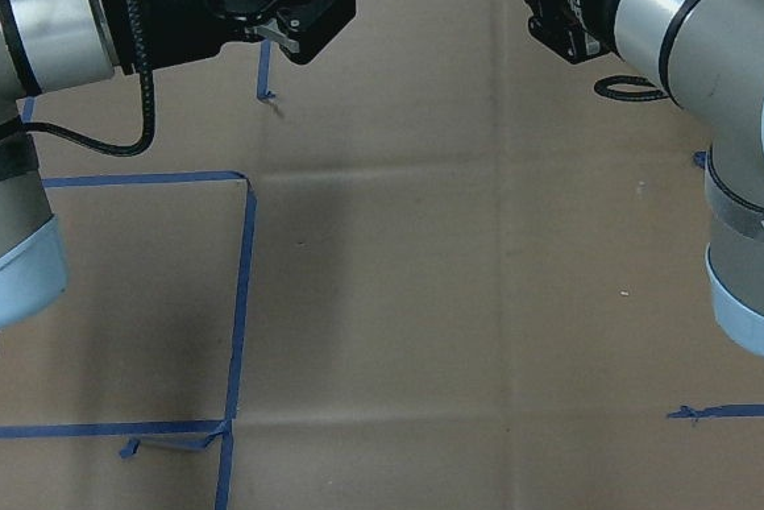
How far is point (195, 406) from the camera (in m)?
0.804
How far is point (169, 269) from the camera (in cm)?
86.4
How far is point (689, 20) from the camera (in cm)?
41.8
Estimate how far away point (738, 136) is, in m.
0.399
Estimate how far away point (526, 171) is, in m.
0.879
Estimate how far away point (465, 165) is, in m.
0.890
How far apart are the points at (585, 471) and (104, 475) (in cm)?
40.8
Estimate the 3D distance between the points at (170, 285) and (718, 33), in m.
0.625
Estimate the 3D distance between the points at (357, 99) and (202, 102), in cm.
16.0
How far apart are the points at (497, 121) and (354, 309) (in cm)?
22.9
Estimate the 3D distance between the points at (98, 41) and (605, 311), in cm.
49.3
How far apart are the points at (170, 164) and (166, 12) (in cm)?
42.8
